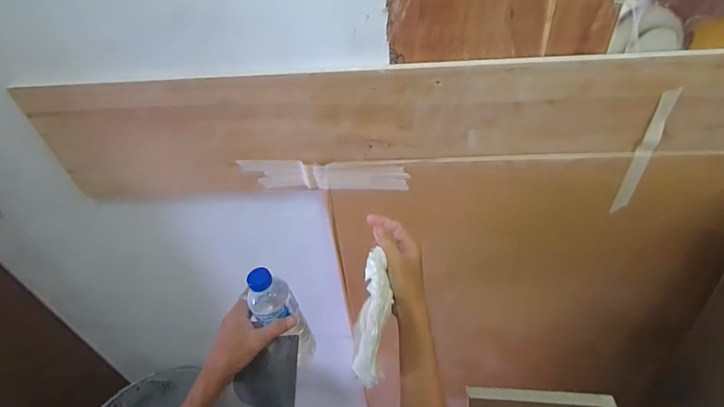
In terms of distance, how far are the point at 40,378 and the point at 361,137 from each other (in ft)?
5.110

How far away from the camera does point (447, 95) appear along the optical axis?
1.718 feet

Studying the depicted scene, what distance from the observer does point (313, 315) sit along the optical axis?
1104 millimetres

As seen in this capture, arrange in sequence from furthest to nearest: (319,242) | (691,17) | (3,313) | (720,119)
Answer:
(3,313) > (319,242) > (720,119) > (691,17)

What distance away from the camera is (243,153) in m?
0.635

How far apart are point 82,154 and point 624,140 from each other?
0.915m

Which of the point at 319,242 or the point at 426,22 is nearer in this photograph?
the point at 426,22

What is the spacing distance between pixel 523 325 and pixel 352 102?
635 millimetres

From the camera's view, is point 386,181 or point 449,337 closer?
point 386,181

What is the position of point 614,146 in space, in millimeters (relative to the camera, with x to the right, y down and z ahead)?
(395, -89, 565)

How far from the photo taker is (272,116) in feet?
1.933

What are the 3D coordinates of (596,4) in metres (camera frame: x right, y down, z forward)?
(0.298, -0.253, 0.454)

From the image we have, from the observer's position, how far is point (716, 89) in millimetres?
493

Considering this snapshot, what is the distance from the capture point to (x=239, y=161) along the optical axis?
0.644 m

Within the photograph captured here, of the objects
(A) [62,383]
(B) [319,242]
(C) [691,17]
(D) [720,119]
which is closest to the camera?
(C) [691,17]

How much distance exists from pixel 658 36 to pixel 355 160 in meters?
0.453

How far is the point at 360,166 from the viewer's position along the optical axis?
2.069 ft

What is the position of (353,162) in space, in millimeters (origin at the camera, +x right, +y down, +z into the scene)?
(-15, -71, 626)

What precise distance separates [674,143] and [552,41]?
0.864ft

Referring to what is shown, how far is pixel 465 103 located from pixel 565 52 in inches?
5.81

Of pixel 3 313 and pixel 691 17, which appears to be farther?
pixel 3 313

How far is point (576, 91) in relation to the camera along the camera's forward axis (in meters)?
0.510

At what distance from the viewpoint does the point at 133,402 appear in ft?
3.511
